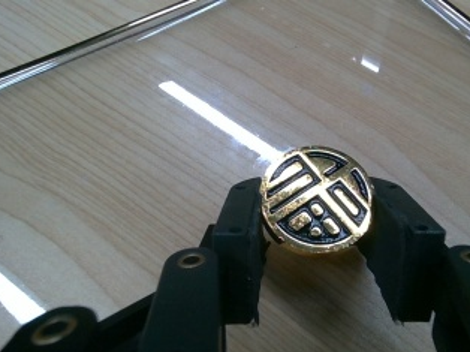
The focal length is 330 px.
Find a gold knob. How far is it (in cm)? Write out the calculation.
Location: (315, 187)
Edges: (262, 200), (371, 200)
Apparent span = 371 − 262 = 109 px
True span ≈ 2.8 cm
Distance = focal length × true span / apparent span = 330 × 2.8 / 109 = 8.5 cm
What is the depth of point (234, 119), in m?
0.14
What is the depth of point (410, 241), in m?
0.07
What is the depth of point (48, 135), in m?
0.13
